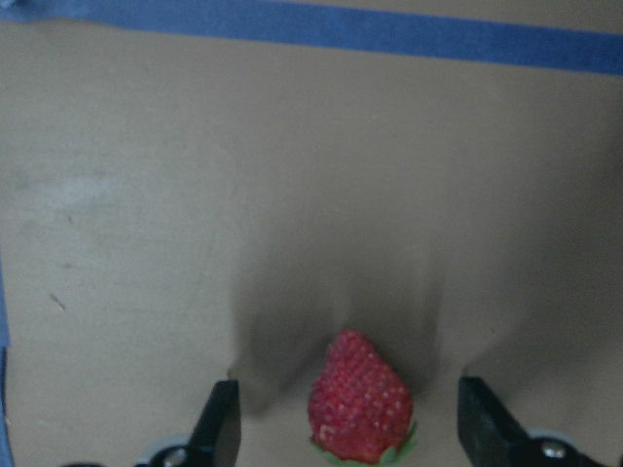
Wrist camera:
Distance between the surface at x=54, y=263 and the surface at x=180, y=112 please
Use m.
Around 0.061 m.
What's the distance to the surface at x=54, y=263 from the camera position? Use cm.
Around 13.7 cm.
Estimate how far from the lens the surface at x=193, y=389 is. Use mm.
Around 149 mm.
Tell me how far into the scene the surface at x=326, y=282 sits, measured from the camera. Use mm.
Around 138 mm.
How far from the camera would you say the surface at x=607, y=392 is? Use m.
Around 0.147 m.
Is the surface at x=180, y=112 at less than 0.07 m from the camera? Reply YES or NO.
NO.
